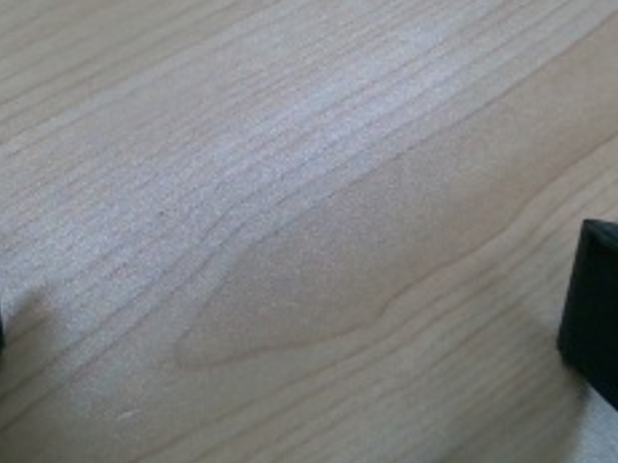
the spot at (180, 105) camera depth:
113 mm
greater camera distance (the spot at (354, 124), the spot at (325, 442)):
the spot at (354, 124)
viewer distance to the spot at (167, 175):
107 mm
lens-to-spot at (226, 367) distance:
95 mm
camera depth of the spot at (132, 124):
110 mm
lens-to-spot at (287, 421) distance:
93 mm
